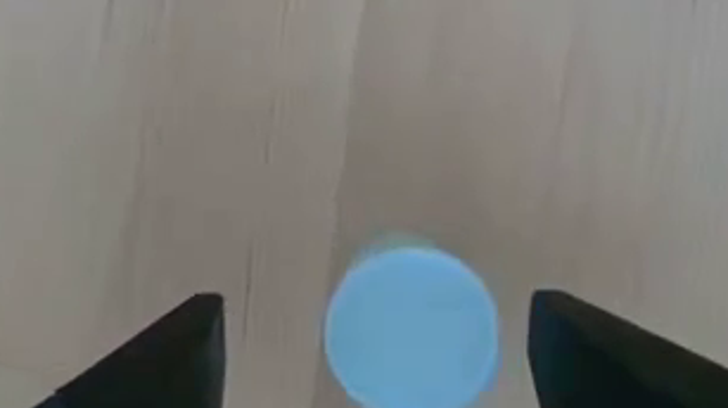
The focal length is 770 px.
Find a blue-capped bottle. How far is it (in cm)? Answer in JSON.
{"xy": [413, 335], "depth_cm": 11.3}
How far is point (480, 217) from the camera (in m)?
0.17
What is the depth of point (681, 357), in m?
0.09
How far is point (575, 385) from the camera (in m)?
0.09
